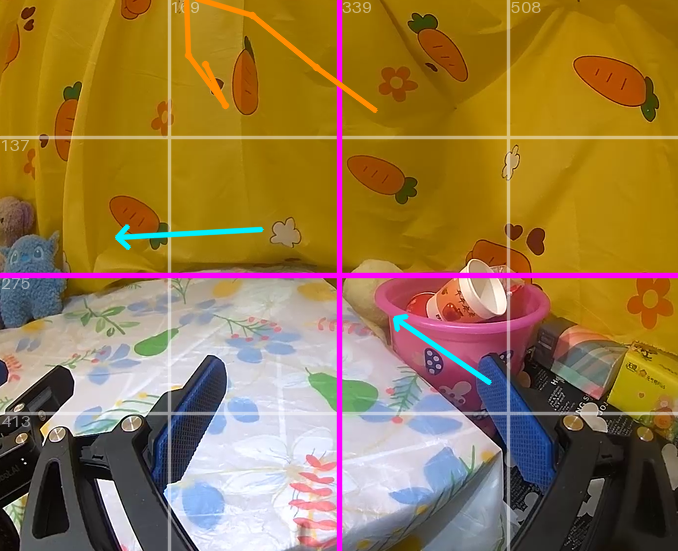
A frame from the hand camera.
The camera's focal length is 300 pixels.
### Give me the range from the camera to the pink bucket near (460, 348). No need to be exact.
303 mm

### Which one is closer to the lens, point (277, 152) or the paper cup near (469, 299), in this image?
The paper cup near (469, 299)

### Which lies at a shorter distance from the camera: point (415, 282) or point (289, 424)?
Point (289, 424)

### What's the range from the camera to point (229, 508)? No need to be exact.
169 mm

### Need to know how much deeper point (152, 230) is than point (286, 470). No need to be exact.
379 mm

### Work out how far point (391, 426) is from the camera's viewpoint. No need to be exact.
262 mm

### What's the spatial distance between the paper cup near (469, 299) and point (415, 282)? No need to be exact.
180 mm

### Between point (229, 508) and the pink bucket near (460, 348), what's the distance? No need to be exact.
272 mm

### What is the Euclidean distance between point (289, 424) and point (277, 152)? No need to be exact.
481 mm

